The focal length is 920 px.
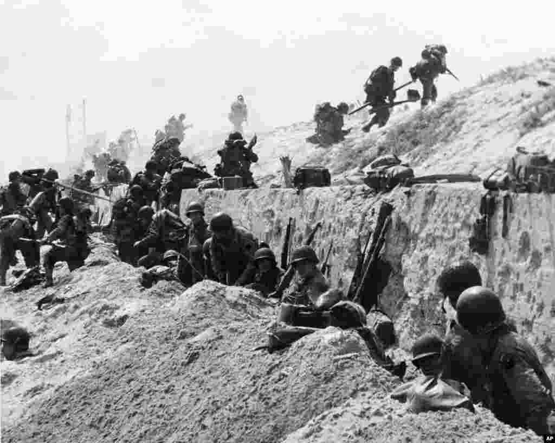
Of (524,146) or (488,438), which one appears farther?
(524,146)

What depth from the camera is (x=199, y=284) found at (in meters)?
9.49

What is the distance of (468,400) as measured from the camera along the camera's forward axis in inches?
176

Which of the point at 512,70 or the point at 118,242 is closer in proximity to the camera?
the point at 118,242

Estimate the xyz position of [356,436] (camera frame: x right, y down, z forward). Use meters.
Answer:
(0.39, 1.07, 4.58)

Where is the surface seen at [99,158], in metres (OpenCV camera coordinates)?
(-10.37, -3.66, 53.81)

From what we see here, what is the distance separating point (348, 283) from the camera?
11.1 metres

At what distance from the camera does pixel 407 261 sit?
1011 cm

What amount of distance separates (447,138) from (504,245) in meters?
12.8

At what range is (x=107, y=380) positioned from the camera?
25.9 feet

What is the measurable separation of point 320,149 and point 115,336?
67.0ft

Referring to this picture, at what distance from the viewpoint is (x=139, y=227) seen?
1672 cm

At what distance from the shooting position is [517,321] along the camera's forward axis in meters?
8.06

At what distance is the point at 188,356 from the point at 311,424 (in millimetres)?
2652

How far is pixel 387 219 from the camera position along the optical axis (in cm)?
1062

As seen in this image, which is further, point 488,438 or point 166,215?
point 166,215

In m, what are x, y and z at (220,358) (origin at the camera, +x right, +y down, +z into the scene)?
(-0.45, 1.07, 7.19)

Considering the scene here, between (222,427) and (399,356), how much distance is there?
3438mm

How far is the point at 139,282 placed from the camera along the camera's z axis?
13.1 meters

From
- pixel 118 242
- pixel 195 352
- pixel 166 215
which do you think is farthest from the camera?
pixel 118 242

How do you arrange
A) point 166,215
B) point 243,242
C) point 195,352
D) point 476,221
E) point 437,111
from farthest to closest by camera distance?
1. point 437,111
2. point 166,215
3. point 243,242
4. point 476,221
5. point 195,352

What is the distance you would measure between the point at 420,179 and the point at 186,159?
9.27 metres

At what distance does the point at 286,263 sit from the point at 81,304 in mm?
2989
